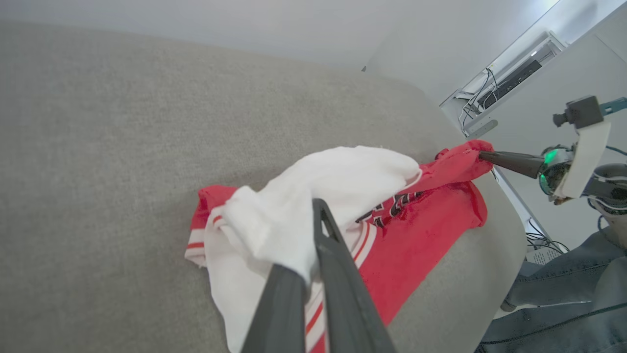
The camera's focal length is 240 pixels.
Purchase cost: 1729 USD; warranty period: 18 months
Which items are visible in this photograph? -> A red and white garment, a grey surface, two grippers, cables and a person's legs in jeans
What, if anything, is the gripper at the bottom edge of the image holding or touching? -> Apparently the white fabric
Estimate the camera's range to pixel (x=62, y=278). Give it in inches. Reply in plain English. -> It's 5.5 inches away.
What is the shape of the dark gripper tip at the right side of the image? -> Tapered, narrowing to a point
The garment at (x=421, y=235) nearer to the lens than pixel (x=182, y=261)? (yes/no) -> No.
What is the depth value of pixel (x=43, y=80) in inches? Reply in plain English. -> 8.0 inches, roughly.
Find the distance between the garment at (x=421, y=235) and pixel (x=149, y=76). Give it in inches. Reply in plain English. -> roughly 14.1 inches
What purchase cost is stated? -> 1729 USD
